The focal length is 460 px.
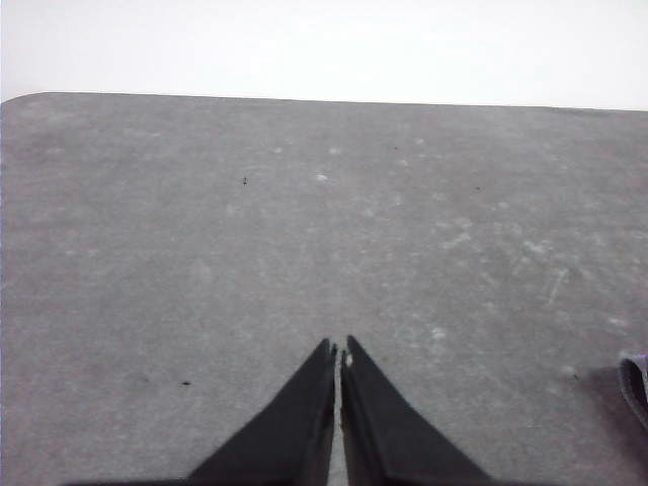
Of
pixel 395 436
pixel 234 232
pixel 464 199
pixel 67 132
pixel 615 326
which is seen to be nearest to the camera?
pixel 395 436

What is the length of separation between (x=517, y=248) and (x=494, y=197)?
0.09m

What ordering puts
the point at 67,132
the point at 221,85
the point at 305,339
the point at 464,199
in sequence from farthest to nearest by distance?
the point at 221,85 → the point at 67,132 → the point at 464,199 → the point at 305,339

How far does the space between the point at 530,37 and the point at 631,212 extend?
0.34 metres

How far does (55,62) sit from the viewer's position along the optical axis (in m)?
0.66

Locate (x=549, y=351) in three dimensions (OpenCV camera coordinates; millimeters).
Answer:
(130, 67, 284)

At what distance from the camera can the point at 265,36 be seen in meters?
0.65

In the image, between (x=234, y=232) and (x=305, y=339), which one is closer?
(x=305, y=339)

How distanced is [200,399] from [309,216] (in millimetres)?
203

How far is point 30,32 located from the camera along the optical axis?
0.64m

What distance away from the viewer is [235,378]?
0.26 metres

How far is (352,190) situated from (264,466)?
39.6 centimetres

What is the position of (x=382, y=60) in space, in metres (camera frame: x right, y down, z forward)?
(0.066, -0.265, 0.672)

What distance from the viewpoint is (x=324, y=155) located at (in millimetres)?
528

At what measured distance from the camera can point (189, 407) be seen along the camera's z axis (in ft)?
0.78

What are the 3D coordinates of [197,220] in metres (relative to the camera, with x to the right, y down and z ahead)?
(-0.119, -0.019, 0.395)

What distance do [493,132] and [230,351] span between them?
0.49m

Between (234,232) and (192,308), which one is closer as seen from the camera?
(192,308)

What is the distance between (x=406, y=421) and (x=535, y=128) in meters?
0.65

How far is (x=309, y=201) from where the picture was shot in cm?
43.2

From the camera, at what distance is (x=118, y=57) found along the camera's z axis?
0.66 m

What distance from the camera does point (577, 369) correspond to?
0.896 ft
